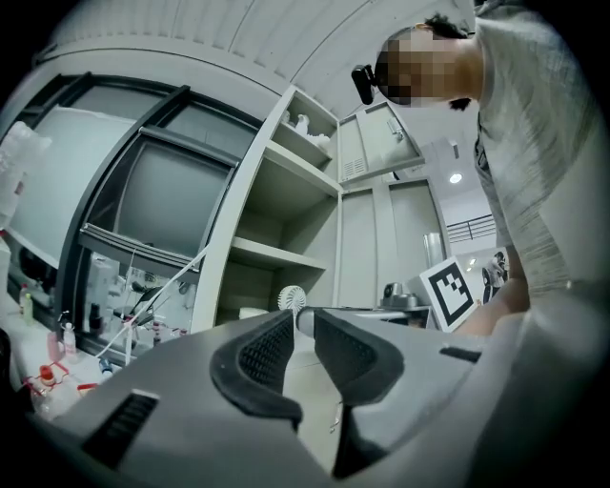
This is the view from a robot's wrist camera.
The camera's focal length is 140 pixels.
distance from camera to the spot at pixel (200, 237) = 805 mm.
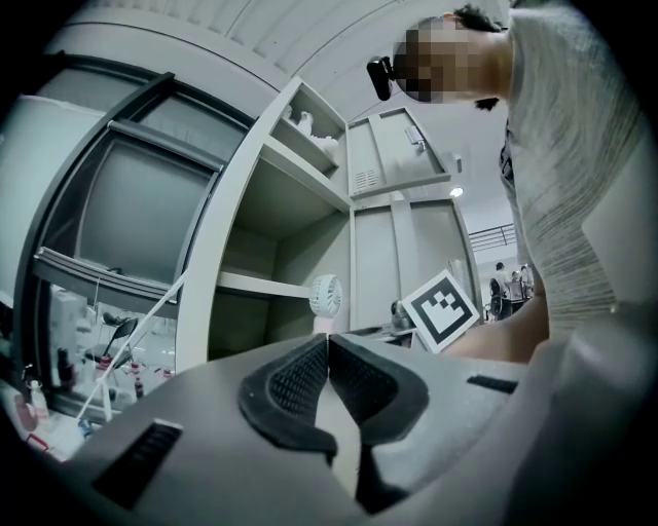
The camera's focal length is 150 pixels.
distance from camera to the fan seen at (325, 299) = 203 mm.
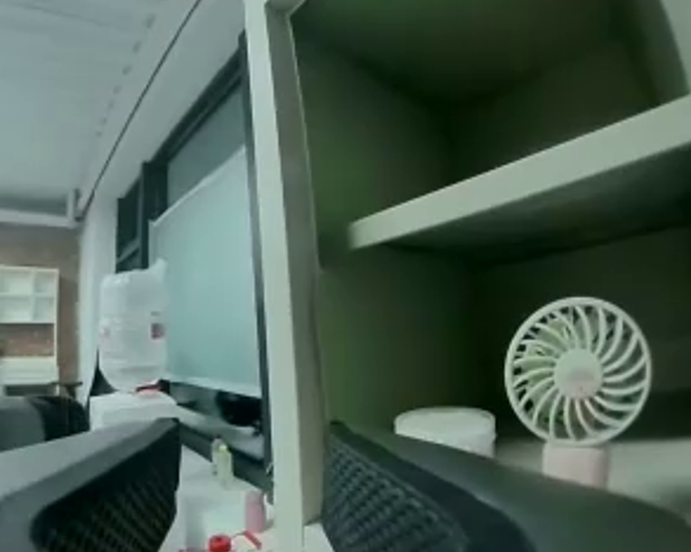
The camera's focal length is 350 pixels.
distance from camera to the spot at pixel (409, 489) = 77 mm.
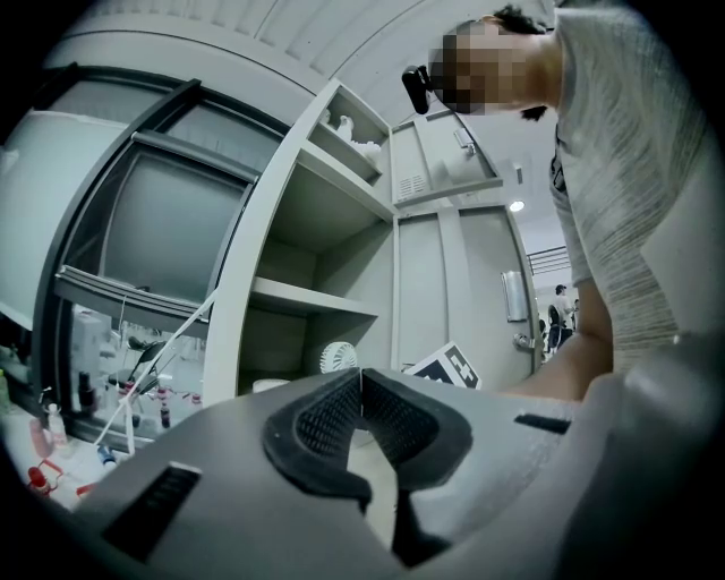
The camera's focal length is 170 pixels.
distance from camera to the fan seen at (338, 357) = 238 mm.
